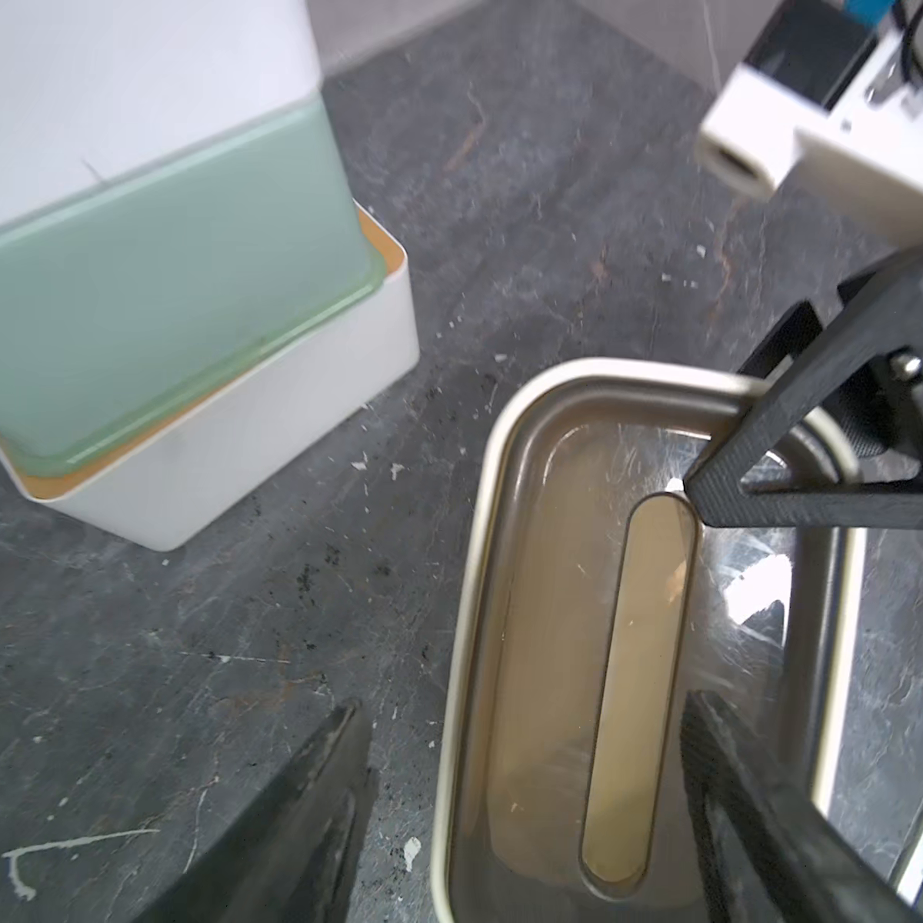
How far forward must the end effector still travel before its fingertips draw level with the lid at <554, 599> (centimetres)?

around 7.1 cm

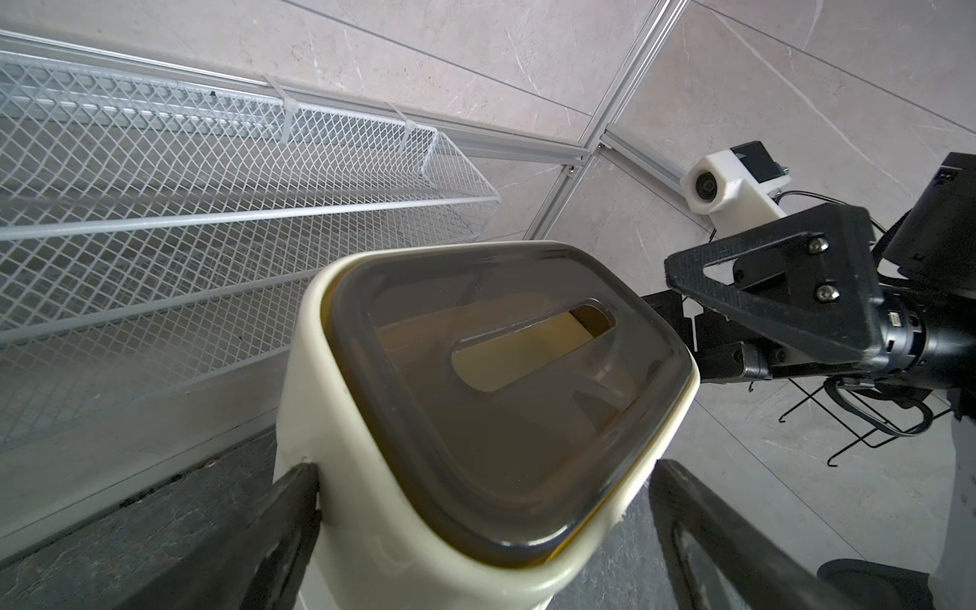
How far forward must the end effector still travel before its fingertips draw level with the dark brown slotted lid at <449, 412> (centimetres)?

around 1.2 cm

